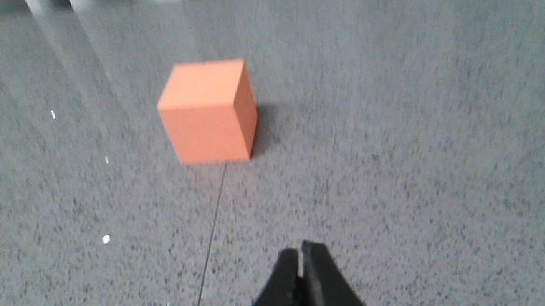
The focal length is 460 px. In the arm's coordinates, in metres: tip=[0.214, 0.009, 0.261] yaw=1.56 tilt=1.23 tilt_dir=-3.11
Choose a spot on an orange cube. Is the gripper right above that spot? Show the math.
Orange cube: pixel (208, 111)
Where the gripper would land: below the picture
Gap right in the picture ≈ -0.082 m
Gap up in the picture ≈ 0.222 m
Picture right, in the arm's axes = (cos(yaw), sin(yaw)) = (cos(1.56), sin(1.56)) = (0.011, 1.000)
Picture up, in the arm's axes = (-sin(yaw), cos(yaw)) = (-1.000, 0.011)
Move = gap right · picture right + gap up · picture up = -0.082 · (0.011, 1.000) + 0.222 · (-1.000, 0.011) = (-0.223, -0.080) m
New position = tip + move = (0.214, 0.009) + (-0.223, -0.080) = (-0.009, -0.071) m
Length of the move = √((-0.223)² + (-0.080)²) = 0.237 m
Lined up (within 0.02 m)? 0.237 ≥ 0.02, so no
